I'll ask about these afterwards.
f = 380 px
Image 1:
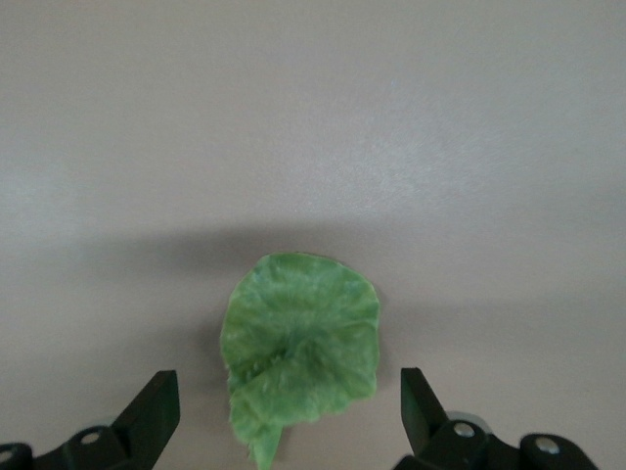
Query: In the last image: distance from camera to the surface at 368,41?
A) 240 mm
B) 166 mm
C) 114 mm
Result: A
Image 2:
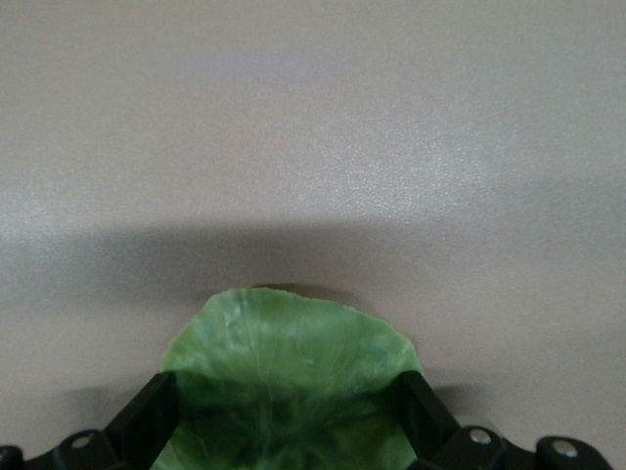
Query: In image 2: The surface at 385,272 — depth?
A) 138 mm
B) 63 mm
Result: A
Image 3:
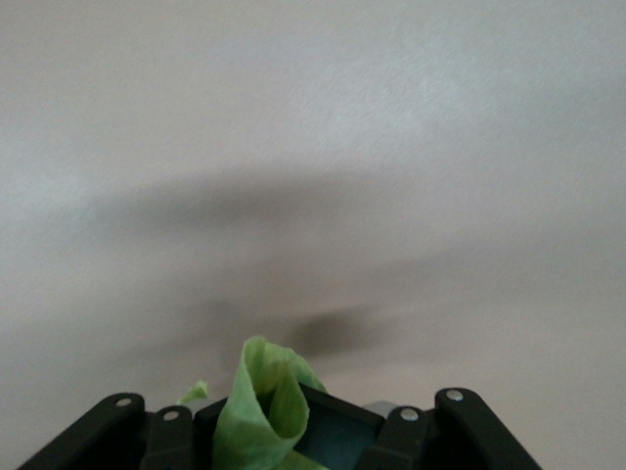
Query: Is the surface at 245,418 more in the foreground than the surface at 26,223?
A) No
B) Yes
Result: B
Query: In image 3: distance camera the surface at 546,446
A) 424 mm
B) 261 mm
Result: B
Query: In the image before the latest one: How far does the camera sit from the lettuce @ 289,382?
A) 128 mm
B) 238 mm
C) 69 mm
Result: A
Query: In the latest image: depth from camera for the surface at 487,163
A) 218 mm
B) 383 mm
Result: A
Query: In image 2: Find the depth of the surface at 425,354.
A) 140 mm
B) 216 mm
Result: A
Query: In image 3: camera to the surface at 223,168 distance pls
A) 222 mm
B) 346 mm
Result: A
